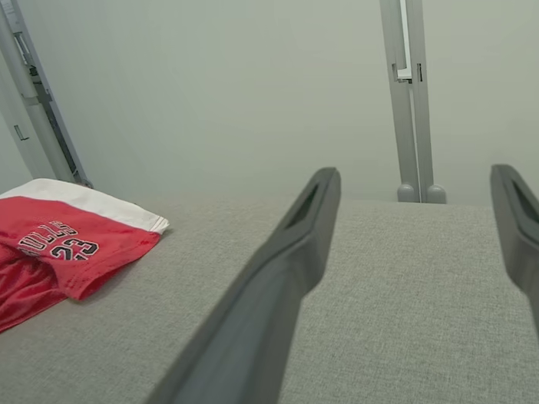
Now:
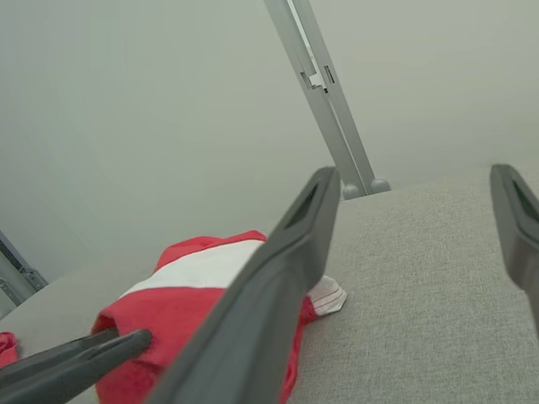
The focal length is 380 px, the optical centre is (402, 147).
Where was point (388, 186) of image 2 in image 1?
[443, 195]
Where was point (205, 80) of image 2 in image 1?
[297, 47]
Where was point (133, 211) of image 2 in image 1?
[194, 152]
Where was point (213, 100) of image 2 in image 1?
[299, 68]
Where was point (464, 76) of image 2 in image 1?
out of view
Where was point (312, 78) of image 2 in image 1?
[401, 72]
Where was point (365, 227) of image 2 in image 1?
[442, 240]
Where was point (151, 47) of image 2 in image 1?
[256, 3]
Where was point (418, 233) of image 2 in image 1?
[501, 263]
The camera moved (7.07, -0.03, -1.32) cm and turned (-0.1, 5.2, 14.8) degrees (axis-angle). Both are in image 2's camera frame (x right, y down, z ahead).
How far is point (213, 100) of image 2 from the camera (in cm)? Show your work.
In image 1: (299, 68)
Lens distortion: small
Corrected for the turn = (299, 68) rotated by (0.1, -5.2, -14.8) degrees = (244, 99)
Disparity in x = 244 - 213 = 31 px
Pixels from centre = 244 - 402 = -158 px
Depth = (focal length * move right - pixels from centre * move ahead) / disparity = (380 * 7.07 - (-158) * (-1.32)) / 31 = (2686.6 - 208.56) / 31 = 2478.04 / 31 = 79.9 cm
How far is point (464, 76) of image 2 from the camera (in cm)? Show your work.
In image 1: out of view, so can't triangulate
Estimated depth ≈ 72.3 cm
